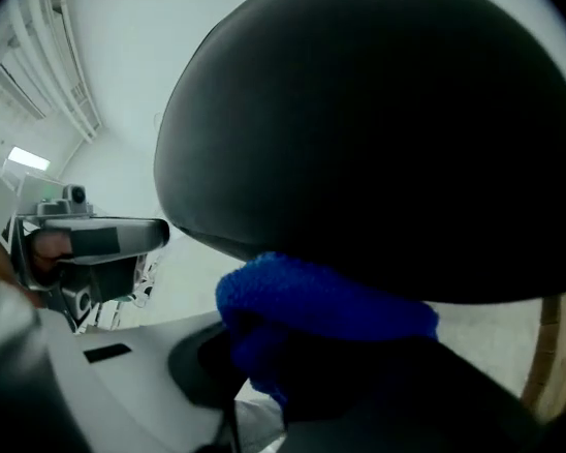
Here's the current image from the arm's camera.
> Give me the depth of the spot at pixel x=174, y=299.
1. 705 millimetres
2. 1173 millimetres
2
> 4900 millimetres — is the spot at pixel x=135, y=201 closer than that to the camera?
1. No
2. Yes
2
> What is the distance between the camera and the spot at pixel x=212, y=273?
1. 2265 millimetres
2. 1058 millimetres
2
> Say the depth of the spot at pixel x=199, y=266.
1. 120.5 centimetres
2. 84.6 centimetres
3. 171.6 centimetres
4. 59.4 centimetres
1
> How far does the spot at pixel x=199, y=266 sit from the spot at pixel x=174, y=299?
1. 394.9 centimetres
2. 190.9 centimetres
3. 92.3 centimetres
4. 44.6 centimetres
4
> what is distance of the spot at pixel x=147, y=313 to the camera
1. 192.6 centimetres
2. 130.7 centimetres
2
